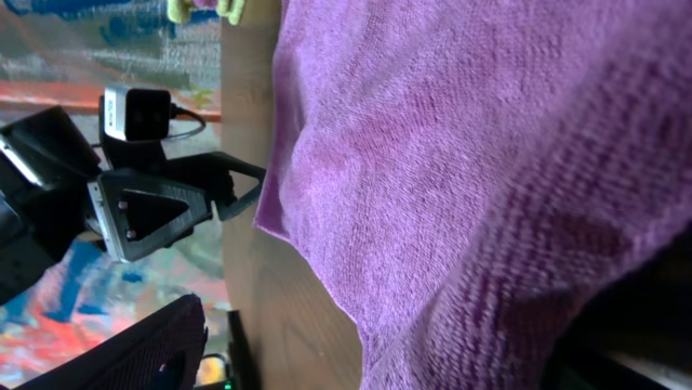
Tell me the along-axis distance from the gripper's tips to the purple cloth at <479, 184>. 1.7 centimeters
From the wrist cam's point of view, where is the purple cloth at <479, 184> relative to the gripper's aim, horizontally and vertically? right by 3.8 centimeters and up by 3.3 centimeters
